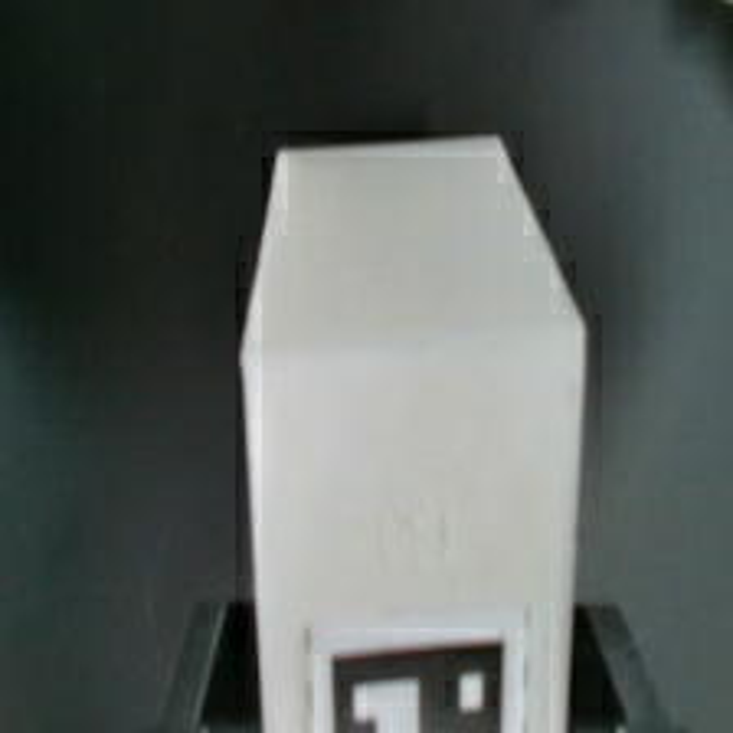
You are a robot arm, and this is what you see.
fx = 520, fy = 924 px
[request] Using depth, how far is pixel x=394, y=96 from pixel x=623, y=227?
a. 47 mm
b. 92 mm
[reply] a. 47 mm
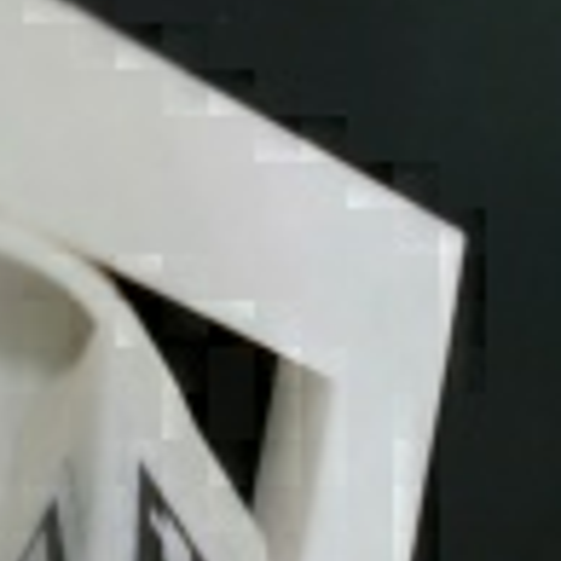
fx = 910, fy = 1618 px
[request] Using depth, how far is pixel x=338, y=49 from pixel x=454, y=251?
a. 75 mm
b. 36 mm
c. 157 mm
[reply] b. 36 mm
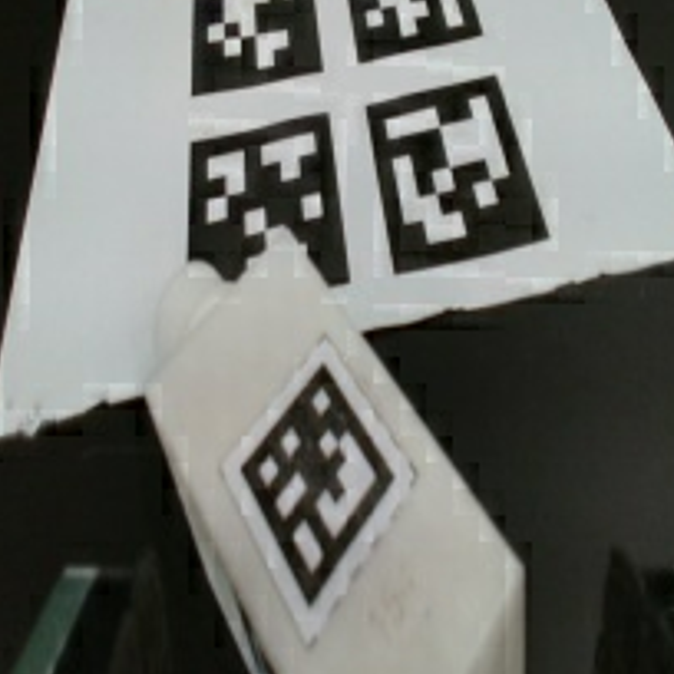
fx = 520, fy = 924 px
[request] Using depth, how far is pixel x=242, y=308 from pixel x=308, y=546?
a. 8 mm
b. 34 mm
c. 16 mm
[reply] b. 34 mm
